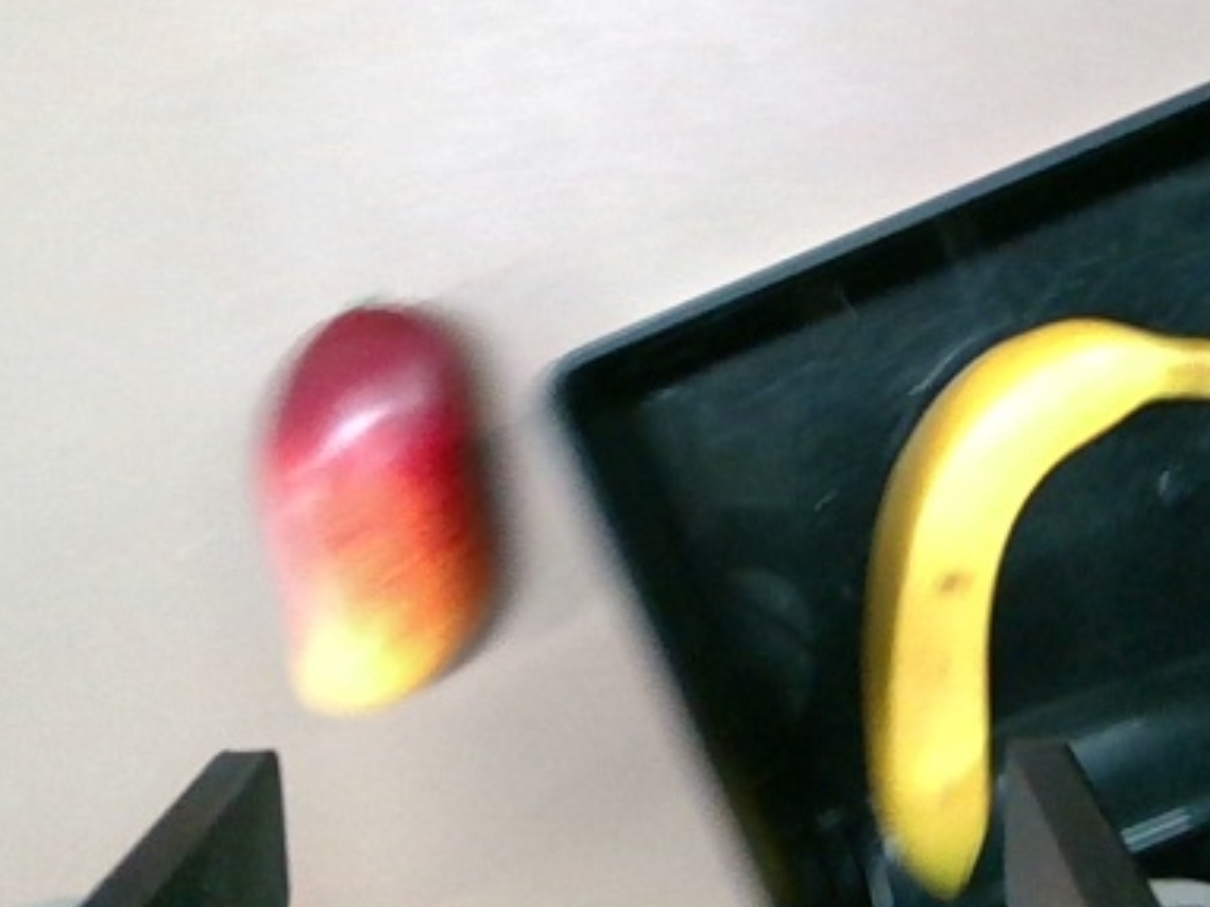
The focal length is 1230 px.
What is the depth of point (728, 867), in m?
0.41
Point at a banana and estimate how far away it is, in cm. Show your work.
Position in the image: (1069, 377)
Endpoints: (869, 783), (1120, 326)
Apparent span = √((1120 − 869)² + (783 − 326)²) = 521 px
Actual span ≈ 15.1 cm
Depth = focal length × actual span / apparent span = 1230 × 15.1 / 521 = 35.6 cm
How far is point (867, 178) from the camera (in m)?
0.39
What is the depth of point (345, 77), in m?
0.39
